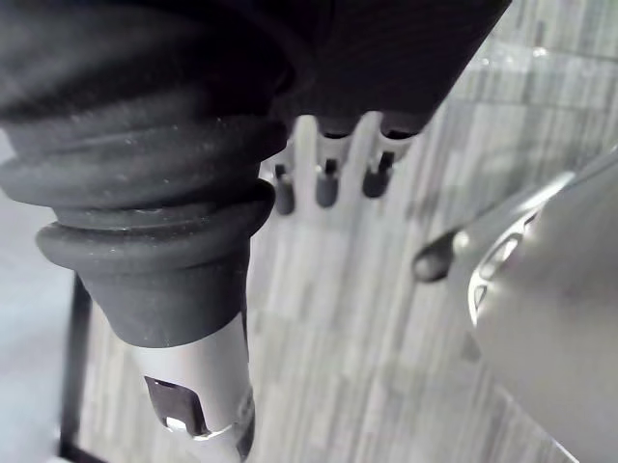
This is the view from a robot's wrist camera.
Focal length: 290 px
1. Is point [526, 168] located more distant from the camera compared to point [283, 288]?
no
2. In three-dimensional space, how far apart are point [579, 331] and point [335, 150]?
0.153 metres
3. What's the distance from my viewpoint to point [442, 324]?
0.569 metres
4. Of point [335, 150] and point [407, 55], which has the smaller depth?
point [407, 55]
